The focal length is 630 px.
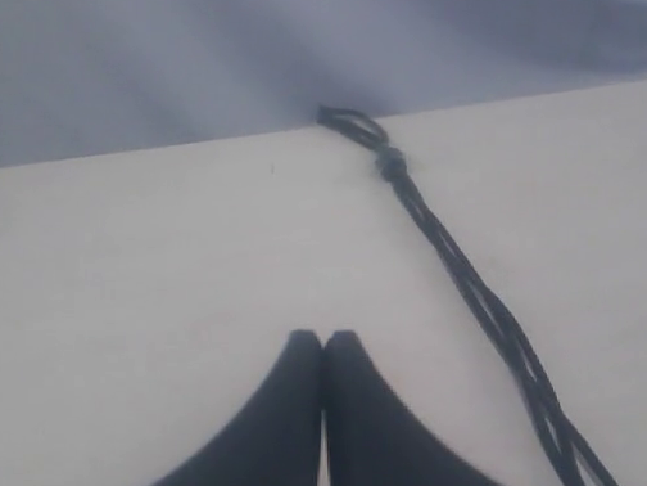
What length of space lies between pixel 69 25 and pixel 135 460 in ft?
1.70

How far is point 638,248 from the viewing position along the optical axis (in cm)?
51.8

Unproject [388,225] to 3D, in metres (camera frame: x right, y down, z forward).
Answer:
(0.056, -0.015, 0.548)

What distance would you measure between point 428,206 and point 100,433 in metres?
0.33

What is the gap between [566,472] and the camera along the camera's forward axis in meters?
0.36

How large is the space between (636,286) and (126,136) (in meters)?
0.59

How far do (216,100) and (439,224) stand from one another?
0.38 m

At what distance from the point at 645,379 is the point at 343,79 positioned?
526mm

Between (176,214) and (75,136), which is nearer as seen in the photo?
(176,214)

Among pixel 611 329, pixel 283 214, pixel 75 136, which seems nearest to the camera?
pixel 611 329

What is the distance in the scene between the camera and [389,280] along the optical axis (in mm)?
489

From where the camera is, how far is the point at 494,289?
1.563 ft

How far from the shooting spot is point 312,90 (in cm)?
80.4

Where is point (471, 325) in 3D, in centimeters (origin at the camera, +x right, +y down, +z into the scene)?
(10.5, 5.9, 45.1)

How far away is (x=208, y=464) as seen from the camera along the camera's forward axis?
0.239 feet

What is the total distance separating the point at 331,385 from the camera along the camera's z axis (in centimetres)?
9.5

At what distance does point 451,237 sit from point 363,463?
0.45 m

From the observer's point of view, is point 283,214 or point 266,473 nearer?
point 266,473

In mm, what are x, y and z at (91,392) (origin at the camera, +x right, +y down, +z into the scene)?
(-145, 93, 402)

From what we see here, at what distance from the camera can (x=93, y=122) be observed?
2.516ft

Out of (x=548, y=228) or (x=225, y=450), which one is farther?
(x=548, y=228)

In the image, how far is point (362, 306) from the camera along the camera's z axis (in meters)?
0.47

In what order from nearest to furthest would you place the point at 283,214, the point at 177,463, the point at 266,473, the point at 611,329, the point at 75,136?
the point at 266,473 < the point at 177,463 < the point at 611,329 < the point at 283,214 < the point at 75,136
